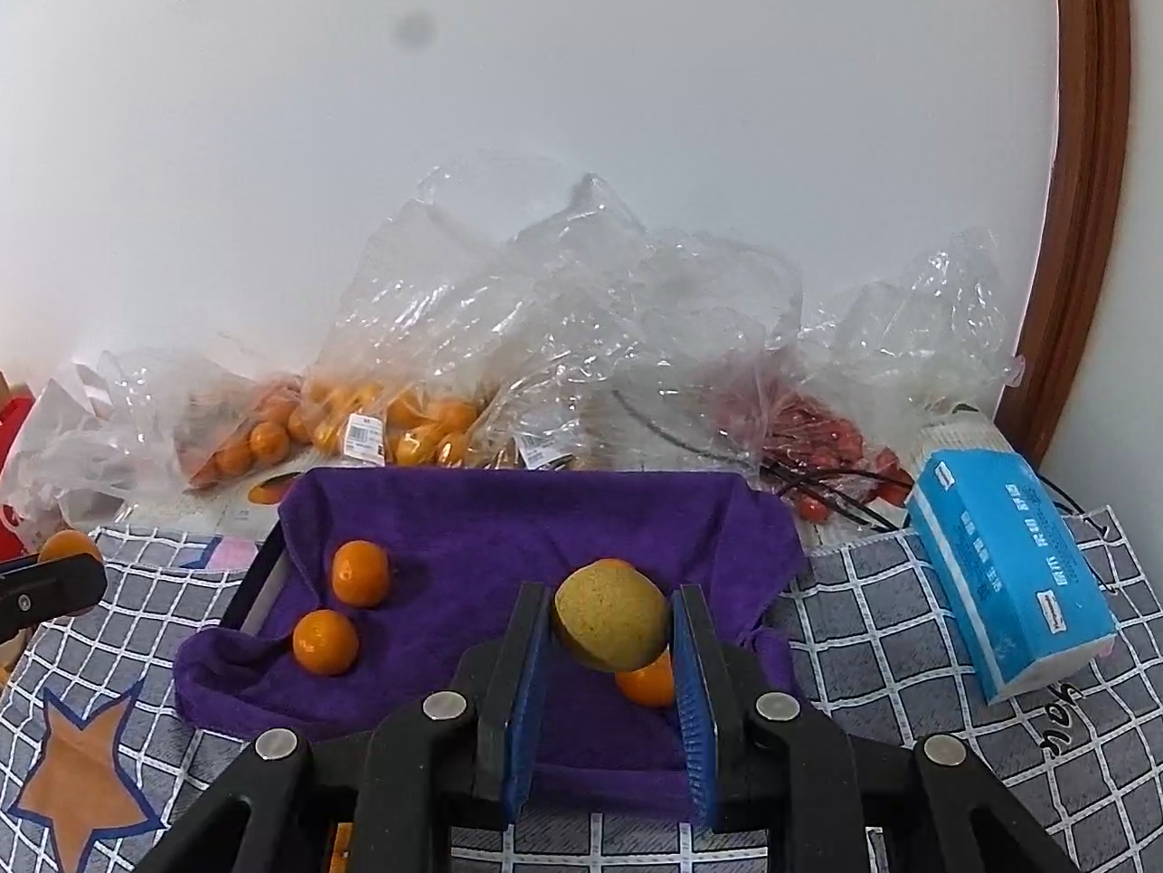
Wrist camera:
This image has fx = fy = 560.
From the image, the width of the yellow-green fruit is estimated at 2.5 cm.
From the look of it, the purple towel at (462, 539) is 37.2 cm from the camera.
